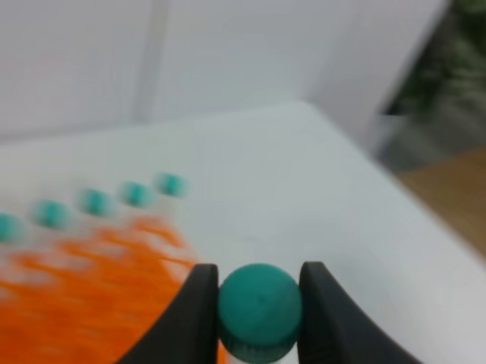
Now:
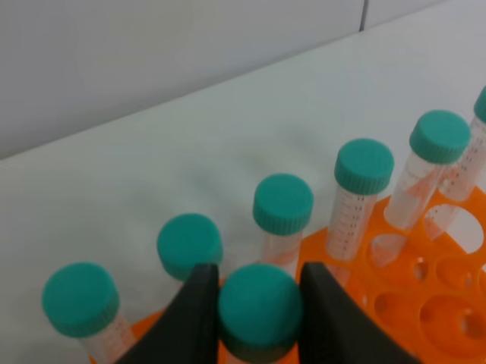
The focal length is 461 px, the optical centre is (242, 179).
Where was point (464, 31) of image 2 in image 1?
[213, 142]
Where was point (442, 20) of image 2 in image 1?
[203, 132]
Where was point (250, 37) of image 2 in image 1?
[71, 120]
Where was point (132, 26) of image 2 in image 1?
out of view
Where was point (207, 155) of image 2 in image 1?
[26, 192]
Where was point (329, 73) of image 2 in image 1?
[123, 153]
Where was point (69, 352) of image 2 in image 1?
out of view
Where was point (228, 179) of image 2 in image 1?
[38, 209]
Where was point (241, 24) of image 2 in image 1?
[66, 112]
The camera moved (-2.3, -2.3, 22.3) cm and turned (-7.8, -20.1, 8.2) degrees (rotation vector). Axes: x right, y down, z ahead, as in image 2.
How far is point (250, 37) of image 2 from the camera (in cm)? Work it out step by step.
Same point in image 1: (71, 120)
Lens distortion: small
Without the rotation = (71, 120) rotated by (7.8, 20.1, -8.2) degrees = (227, 73)
Disparity in y = 73 - 37 = 36 px
Pixels from centre = 73 - 179 = -106 px
Depth = (focal length * move down - pixels from centre * move ahead) / disparity = (461 * (-2.3) - (-106) * 22.3) / 36 = (-1060.3 - (-2363.8)) / 36 = 1303.5 / 36 = 36.2 cm
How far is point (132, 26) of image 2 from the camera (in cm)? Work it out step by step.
Same point in image 1: out of view, so can't triangulate
Depth by eye: about 31.2 cm
